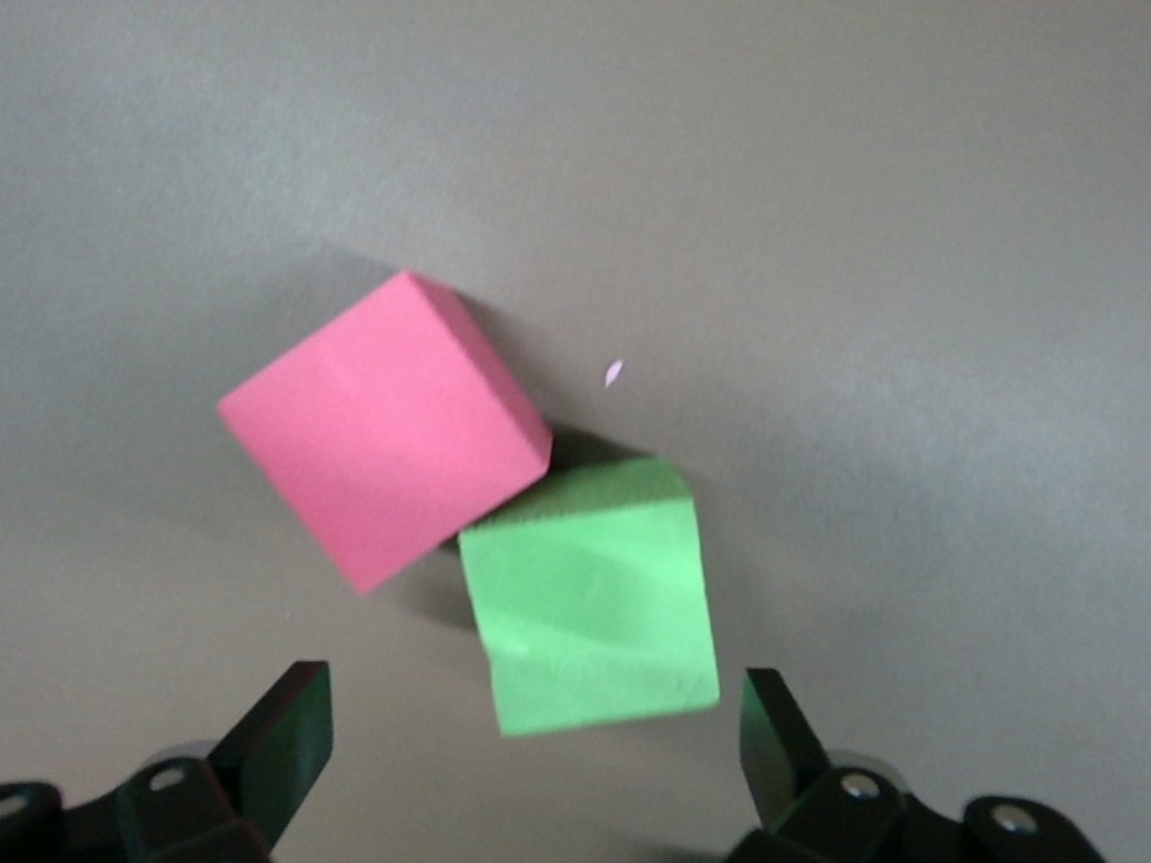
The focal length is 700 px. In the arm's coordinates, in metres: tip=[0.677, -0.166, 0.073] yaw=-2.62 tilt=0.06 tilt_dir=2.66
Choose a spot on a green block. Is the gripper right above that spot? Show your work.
Green block: pixel (590, 617)
Where the gripper would land: (539, 666)
Error right in the image ≈ 0.015 m
Error up in the image ≈ 0.013 m
Image right, in the arm's axes = (cos(yaw), sin(yaw)) = (cos(-2.62), sin(-2.62)) = (-0.867, -0.498)
Image up, in the arm's axes = (-sin(yaw), cos(yaw)) = (0.498, -0.867)
Move = error right · image right + error up · image up = 0.015 · (-0.867, -0.498) + 0.013 · (0.498, -0.867) = (-0.007, -0.019) m
Target = tip + move = (0.677, -0.166) + (-0.007, -0.019) = (0.670, -0.185) m
Length of the move = √((-0.007)² + (-0.019)²) = 0.02025 m
Lined up (within 0.02 m)? 0.02025 ≥ 0.02, so no
